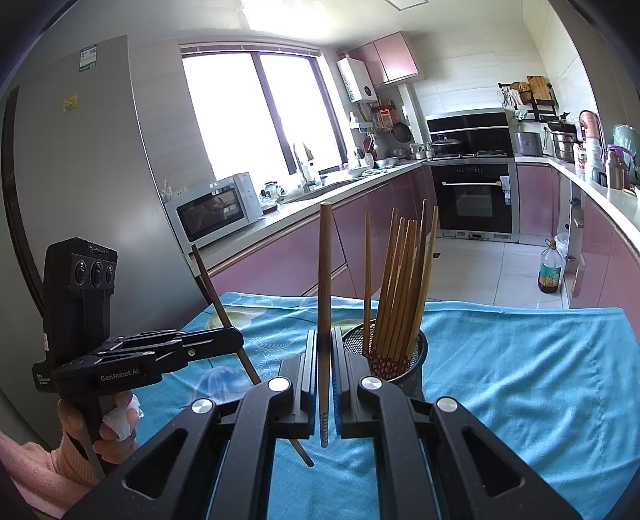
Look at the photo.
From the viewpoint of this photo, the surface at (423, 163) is 6.5 ft away.
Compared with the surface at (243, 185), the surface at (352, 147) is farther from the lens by 3.7 ft.
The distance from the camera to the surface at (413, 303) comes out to 0.7 ft.
